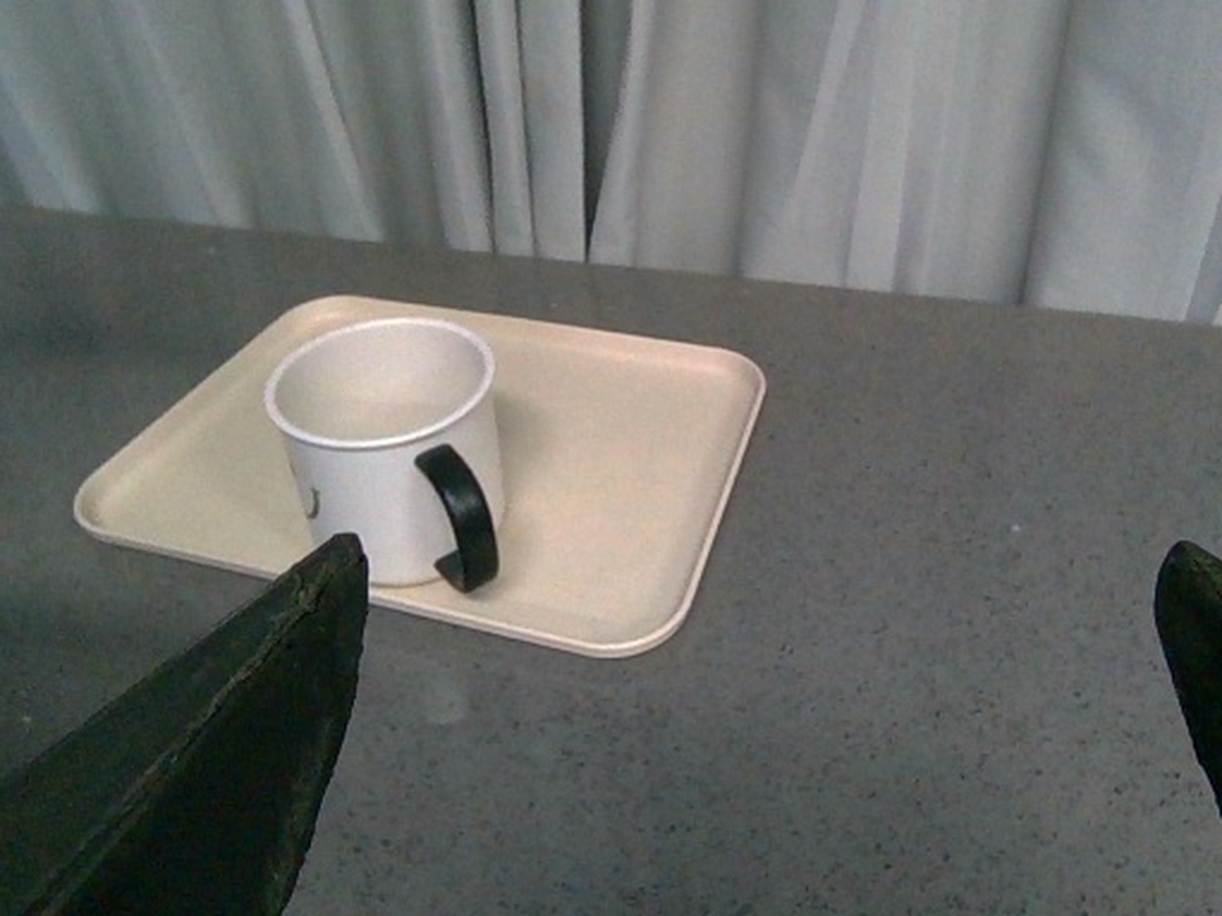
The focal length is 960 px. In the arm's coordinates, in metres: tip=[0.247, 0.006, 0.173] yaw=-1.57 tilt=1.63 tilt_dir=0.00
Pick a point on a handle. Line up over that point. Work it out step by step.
Handle: at (460, 517)
Going straight down, the gripper lands: below the image
Error right in the image ~ -0.097 m
Error up in the image ~ 0.220 m
Image right, in the arm's axes = (cos(yaw), sin(yaw)) = (cos(-1.57), sin(-1.57)) = (0.001, -1.000)
Image up, in the arm's axes = (-sin(yaw), cos(yaw)) = (1.000, 0.001)
Move = error right * image right + error up * image up = -0.097 * (0.001, -1.000) + 0.220 * (1.000, 0.001) = (0.220, 0.097) m
New position = tip + move = (0.247, 0.006) + (0.220, 0.097) = (0.467, 0.103) m
Distance to move = sqrt(0.220**2 + 0.097**2) = 0.240 m
Lined up before moving (within 0.02 m)? 0.240 >= 0.02, so no
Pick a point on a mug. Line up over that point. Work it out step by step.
Mug: at (374, 448)
Going straight down, the gripper lands: below the image
Error right in the image ~ -0.133 m
Error up in the image ~ 0.238 m
Image right, in the arm's axes = (cos(yaw), sin(yaw)) = (cos(-1.57), sin(-1.57)) = (0.001, -1.000)
Image up, in the arm's axes = (-sin(yaw), cos(yaw)) = (1.000, 0.001)
Move = error right * image right + error up * image up = -0.133 * (0.001, -1.000) + 0.238 * (1.000, 0.001) = (0.238, 0.133) m
New position = tip + move = (0.247, 0.006) + (0.238, 0.133) = (0.485, 0.139) m
Distance to move = sqrt(0.238**2 + 0.133**2) = 0.273 m
Lined up before moving (within 0.02 m)? 0.273 >= 0.02, so no
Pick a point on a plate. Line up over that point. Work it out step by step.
Plate: at (637, 486)
Going straight down, the gripper lands: below the image
Error right in the image ~ -0.035 m
Error up in the image ~ 0.316 m
Image right, in the arm's axes = (cos(yaw), sin(yaw)) = (cos(-1.57), sin(-1.57)) = (0.001, -1.000)
Image up, in the arm's axes = (-sin(yaw), cos(yaw)) = (1.000, 0.001)
Move = error right * image right + error up * image up = -0.035 * (0.001, -1.000) + 0.316 * (1.000, 0.001) = (0.316, 0.035) m
New position = tip + move = (0.247, 0.006) + (0.316, 0.035) = (0.563, 0.041) m
Distance to move = sqrt(0.316**2 + 0.035**2) = 0.318 m
Lined up before moving (within 0.02 m)? 0.318 >= 0.02, so no
